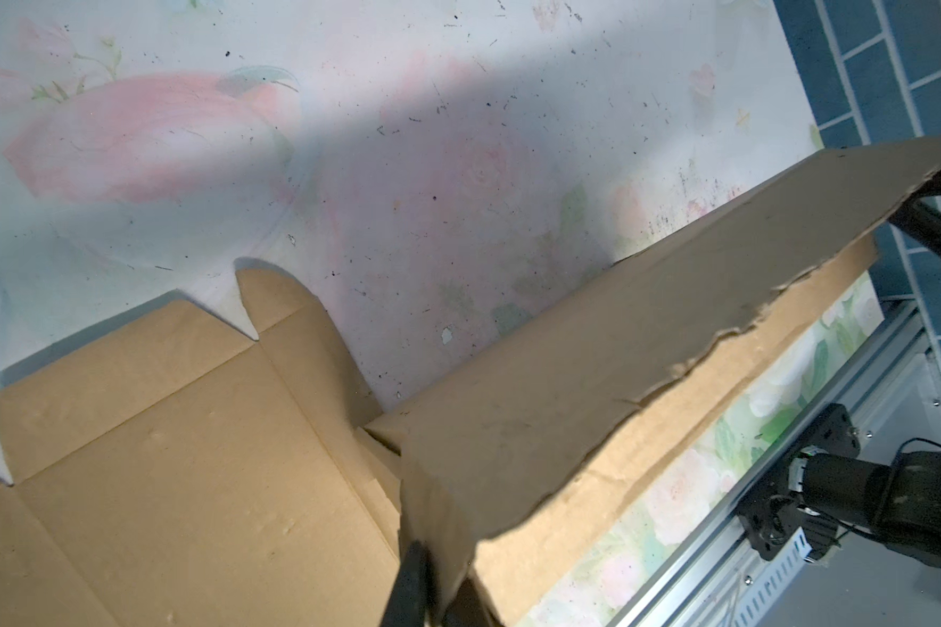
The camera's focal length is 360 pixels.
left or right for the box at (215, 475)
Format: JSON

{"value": "left"}

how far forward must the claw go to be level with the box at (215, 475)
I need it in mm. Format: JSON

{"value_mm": 125}

